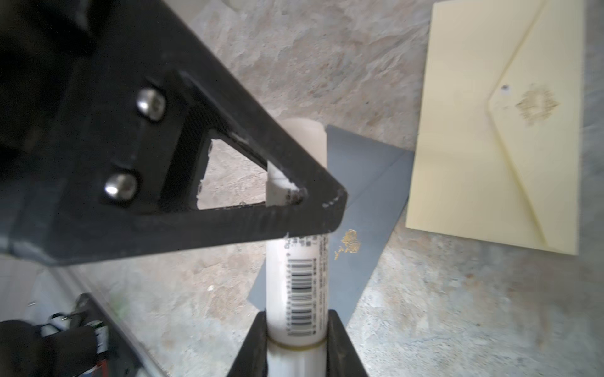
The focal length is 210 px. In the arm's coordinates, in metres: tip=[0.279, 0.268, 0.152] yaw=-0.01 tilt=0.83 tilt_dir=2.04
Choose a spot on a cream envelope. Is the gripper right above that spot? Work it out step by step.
Cream envelope: at (473, 147)
Where the gripper would land: (288, 324)
Offset right in the image ≈ 0.119 m
Offset up in the image ≈ 0.116 m
Image right, in the arm's axes = (cos(yaw), sin(yaw)) = (cos(-0.01), sin(-0.01)) = (1.000, -0.010)
Image up, in the arm's axes = (-sin(yaw), cos(yaw)) = (0.010, 1.000)
Move = offset right × image right + offset up × image up = 0.119 × (1.000, -0.010) + 0.116 × (0.010, 1.000) = (0.120, 0.115) m
Target = tip + move = (0.279, 0.268) + (0.120, 0.115) = (0.399, 0.383) m
Distance to move = √(0.120² + 0.115²) = 0.166 m
Lined up (within 0.02 m)? 0.166 ≥ 0.02, so no
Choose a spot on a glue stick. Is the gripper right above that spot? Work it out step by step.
Glue stick: at (296, 283)
Where the gripper would land: (288, 324)
Offset right in the image ≈ 0.014 m
Offset up in the image ≈ 0.018 m
Image right, in the arm's axes = (cos(yaw), sin(yaw)) = (cos(-0.01), sin(-0.01)) = (1.000, -0.010)
Image up, in the arm's axes = (-sin(yaw), cos(yaw)) = (0.010, 1.000)
Move = offset right × image right + offset up × image up = 0.014 × (1.000, -0.010) + 0.018 × (0.010, 1.000) = (0.014, 0.018) m
Target = tip + move = (0.279, 0.268) + (0.014, 0.018) = (0.293, 0.286) m
Distance to move = √(0.014² + 0.018²) = 0.023 m
Lined up (within 0.02 m)? 0.023 ≥ 0.02, so no
